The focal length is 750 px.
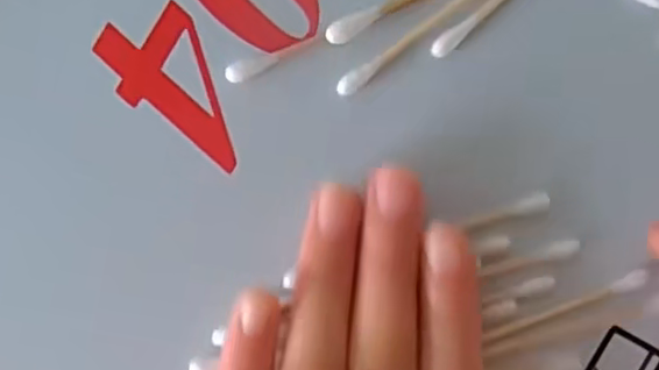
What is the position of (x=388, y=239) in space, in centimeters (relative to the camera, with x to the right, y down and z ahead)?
(1.5, 1.3, 18.3)

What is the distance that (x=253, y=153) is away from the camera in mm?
197

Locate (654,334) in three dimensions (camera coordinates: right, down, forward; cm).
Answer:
(8.9, 4.1, 19.4)

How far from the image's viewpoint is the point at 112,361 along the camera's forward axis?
197mm

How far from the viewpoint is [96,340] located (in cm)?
19.8

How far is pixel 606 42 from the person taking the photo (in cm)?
19.5

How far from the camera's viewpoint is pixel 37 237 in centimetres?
19.9

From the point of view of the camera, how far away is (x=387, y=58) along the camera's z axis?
0.194 m

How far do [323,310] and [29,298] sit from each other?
2.99 inches

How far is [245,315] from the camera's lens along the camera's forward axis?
18.0 centimetres

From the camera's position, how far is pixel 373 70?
194 millimetres

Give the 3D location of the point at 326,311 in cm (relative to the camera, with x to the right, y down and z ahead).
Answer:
(0.0, 3.1, 18.1)

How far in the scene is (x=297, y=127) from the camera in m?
0.196
